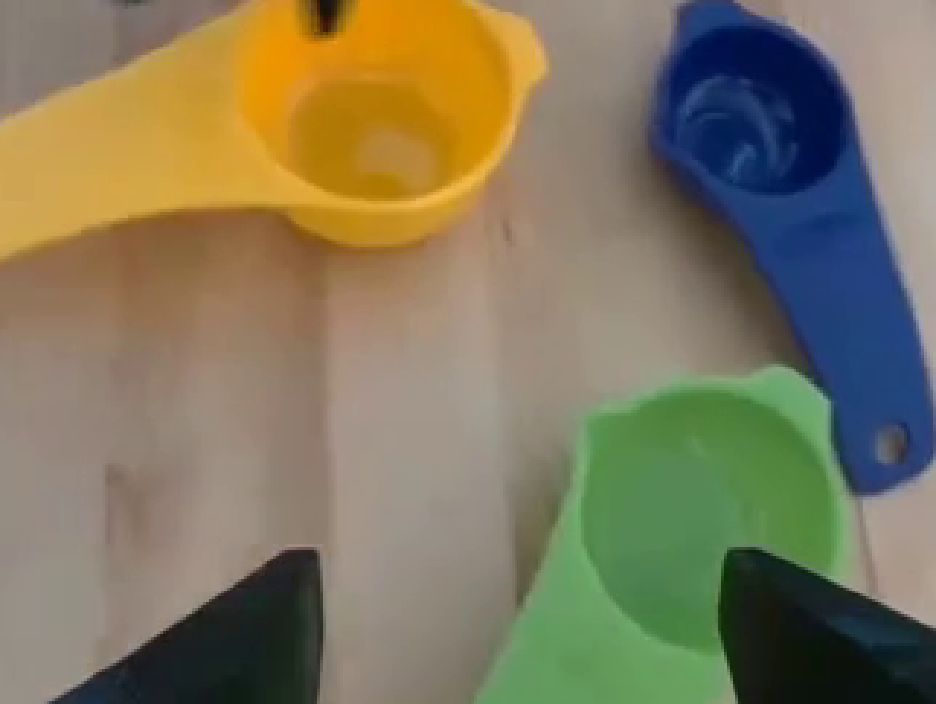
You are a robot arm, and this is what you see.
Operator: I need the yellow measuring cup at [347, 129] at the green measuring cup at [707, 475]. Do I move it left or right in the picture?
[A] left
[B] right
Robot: B
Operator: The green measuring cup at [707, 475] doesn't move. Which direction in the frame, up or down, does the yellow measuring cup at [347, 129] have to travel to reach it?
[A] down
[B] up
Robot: A
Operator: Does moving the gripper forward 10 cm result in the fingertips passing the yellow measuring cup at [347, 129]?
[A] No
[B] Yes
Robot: A
